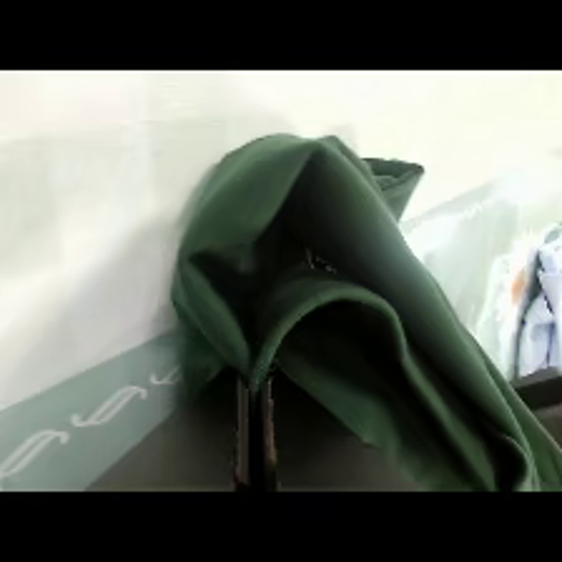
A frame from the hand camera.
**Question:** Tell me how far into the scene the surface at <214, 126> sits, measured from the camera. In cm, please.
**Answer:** 23.6 centimetres.

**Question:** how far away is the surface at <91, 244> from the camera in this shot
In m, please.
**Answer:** 0.202 metres.

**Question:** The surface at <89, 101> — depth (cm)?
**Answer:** 19.0 centimetres.

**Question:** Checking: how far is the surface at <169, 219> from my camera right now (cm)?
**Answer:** 22.7 centimetres.

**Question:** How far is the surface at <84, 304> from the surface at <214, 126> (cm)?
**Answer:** 8.6 centimetres.

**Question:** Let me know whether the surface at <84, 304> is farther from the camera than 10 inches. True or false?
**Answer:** False.

